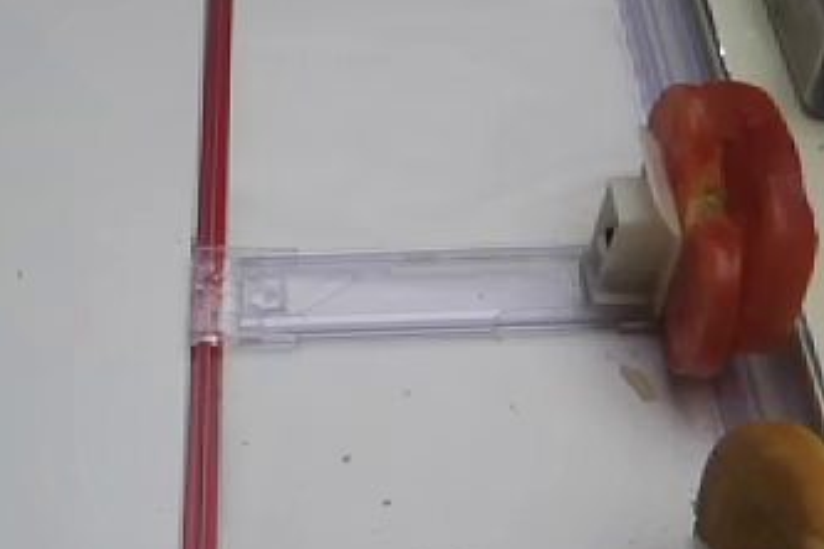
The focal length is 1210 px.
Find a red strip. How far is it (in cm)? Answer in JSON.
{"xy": [199, 535], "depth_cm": 36.0}
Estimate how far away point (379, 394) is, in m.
0.385
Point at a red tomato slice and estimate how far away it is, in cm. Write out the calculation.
Position in the image: (703, 288)
Edge pixels: (697, 377), (707, 221)
Size in the image = √((707 − 697)² + (377 − 221)²) = 156 px
Physical size ≈ 4.5 cm
Depth = focal length × physical size ÷ size in the image = 1210 × 4.5 ÷ 156 = 34.9 cm
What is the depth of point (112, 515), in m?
0.364
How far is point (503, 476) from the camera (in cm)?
36.8
